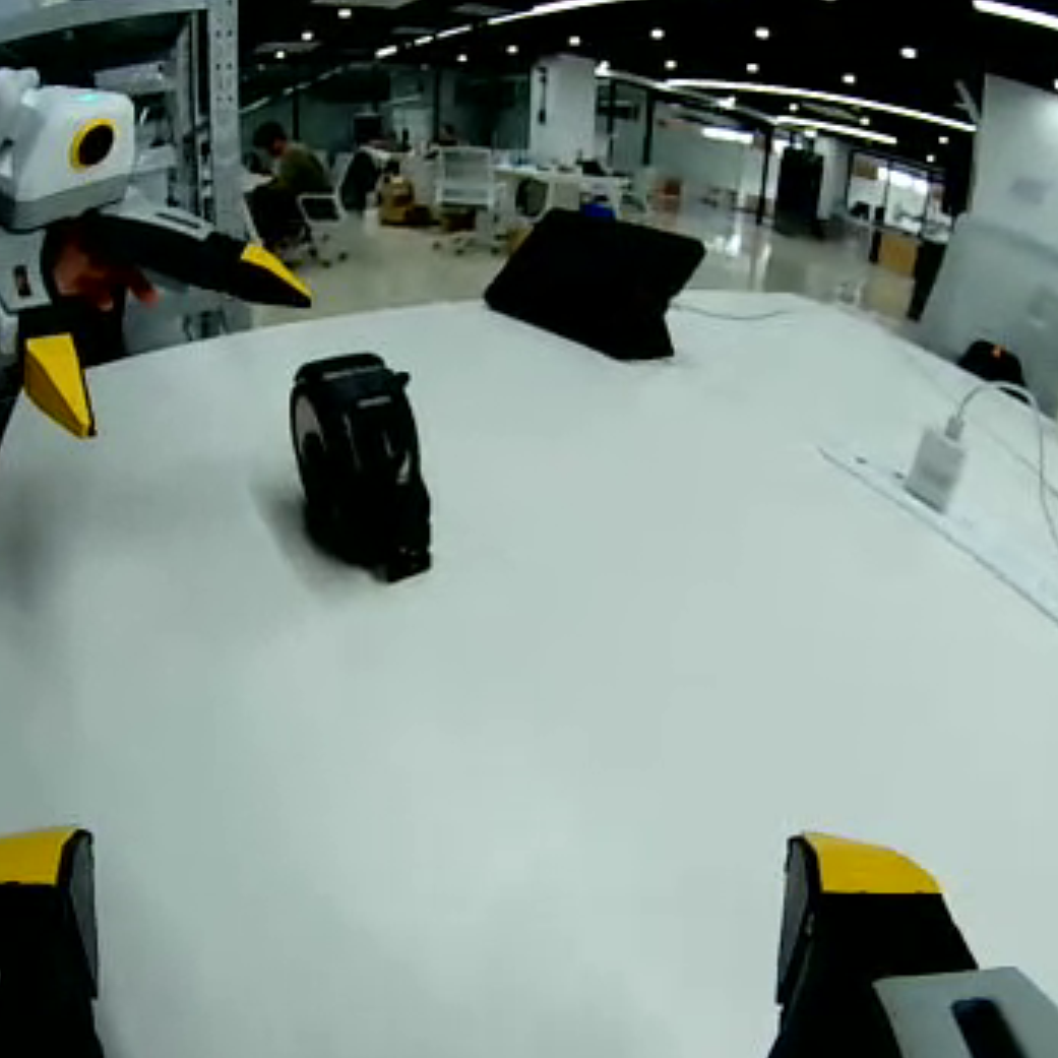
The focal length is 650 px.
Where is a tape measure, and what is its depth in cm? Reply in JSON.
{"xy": [364, 461], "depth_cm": 28.5}
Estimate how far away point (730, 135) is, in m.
4.558
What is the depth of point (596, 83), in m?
4.688
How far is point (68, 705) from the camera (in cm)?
22.4
